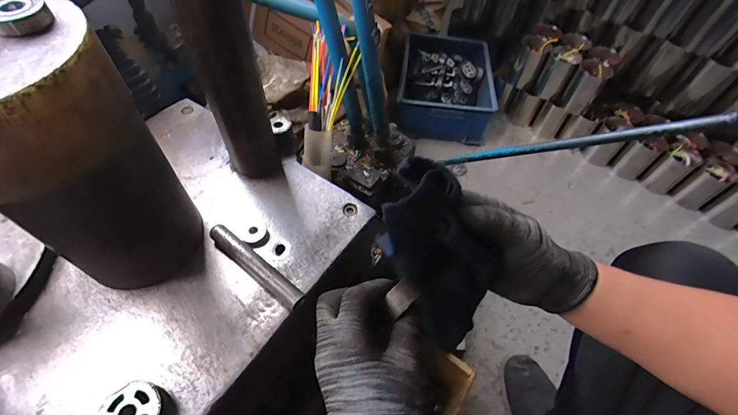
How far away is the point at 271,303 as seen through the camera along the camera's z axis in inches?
15.47

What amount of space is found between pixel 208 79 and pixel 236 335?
0.273 m

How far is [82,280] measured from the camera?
0.396m

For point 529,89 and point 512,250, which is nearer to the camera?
point 512,250

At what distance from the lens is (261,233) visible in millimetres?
438

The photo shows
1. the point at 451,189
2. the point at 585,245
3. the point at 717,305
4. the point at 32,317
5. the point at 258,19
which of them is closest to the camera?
the point at 451,189

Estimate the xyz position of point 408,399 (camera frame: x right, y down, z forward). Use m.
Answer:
(0.029, 0.144, 0.267)

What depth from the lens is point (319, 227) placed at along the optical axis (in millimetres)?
454

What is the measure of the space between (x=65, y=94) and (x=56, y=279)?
276 millimetres

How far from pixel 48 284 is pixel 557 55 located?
1.241 m

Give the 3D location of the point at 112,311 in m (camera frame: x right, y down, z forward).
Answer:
(-0.273, 0.111, 0.379)

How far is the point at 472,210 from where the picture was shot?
293 mm

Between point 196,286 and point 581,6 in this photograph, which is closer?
point 196,286

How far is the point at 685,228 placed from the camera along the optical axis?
100.6cm

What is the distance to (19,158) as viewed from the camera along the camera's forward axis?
0.217 m

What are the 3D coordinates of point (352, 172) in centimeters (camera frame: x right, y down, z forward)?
(-2.9, -6.1, 61.3)

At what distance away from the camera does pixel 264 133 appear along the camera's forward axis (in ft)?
1.506

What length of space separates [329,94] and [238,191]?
0.202 m

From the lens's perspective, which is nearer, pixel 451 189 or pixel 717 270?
pixel 451 189

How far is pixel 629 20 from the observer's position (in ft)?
3.261

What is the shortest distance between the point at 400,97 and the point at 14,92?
3.158 ft

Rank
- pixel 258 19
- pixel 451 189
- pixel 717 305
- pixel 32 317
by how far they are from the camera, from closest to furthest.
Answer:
pixel 451 189 → pixel 717 305 → pixel 32 317 → pixel 258 19

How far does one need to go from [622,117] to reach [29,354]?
1407mm
